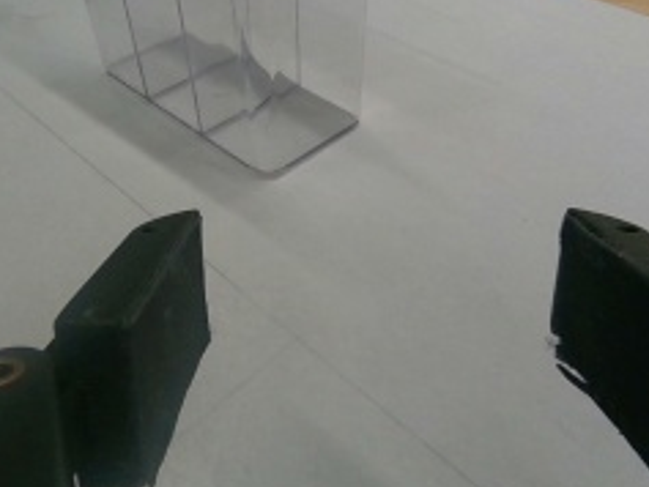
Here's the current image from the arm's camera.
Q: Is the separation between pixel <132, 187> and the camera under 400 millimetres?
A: Yes.
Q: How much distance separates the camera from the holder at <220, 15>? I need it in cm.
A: 19.9
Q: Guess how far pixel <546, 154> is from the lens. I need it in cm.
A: 25.3
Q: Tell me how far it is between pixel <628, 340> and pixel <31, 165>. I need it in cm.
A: 23.9
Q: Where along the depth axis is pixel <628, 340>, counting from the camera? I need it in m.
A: 0.083
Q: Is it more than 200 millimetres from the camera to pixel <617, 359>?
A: No.
